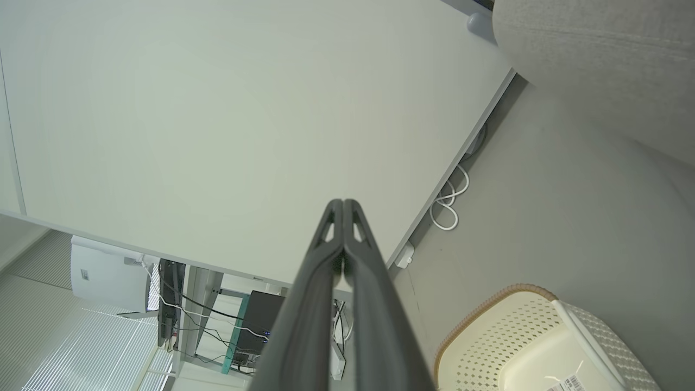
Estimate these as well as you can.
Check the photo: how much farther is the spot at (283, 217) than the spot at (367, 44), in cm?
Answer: 23 centimetres
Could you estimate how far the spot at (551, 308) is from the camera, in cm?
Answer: 41 centimetres
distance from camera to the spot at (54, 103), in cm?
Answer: 62 centimetres
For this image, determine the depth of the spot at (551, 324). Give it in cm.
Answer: 43 centimetres
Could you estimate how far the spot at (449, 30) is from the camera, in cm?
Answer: 60 centimetres
